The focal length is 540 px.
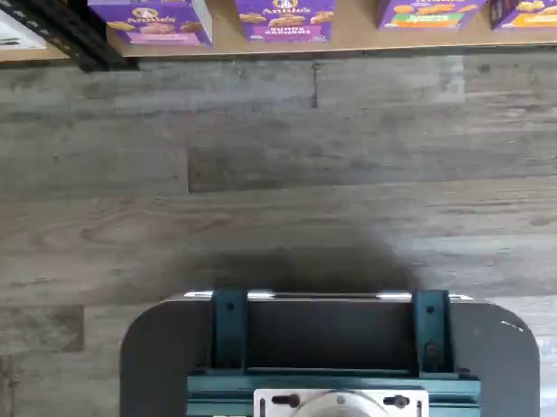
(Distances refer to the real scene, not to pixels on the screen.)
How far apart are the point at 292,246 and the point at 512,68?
1.664ft

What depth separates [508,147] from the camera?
0.979 metres

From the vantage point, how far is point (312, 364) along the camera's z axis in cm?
64.8

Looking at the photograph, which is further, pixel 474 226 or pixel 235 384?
pixel 474 226

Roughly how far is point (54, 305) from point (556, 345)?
35.57 inches

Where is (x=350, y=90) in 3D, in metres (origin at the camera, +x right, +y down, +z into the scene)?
(0.129, -0.213, 0.990)

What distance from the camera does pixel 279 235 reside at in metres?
0.988

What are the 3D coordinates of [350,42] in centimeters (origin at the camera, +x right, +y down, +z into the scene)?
(12.0, -27.9, 92.3)

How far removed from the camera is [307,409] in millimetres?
553

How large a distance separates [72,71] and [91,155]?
15.6 centimetres

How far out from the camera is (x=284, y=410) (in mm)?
565

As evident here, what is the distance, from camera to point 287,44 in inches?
36.45

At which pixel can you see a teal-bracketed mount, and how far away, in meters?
[333, 383], 0.567 meters

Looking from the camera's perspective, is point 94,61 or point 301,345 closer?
point 301,345

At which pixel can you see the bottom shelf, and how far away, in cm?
[354, 42], 92.3 cm

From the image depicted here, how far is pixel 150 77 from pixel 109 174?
192mm

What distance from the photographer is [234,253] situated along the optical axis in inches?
39.04

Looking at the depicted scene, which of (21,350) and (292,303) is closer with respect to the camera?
(292,303)

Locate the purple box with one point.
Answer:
(155,14)

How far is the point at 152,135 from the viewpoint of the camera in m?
1.004
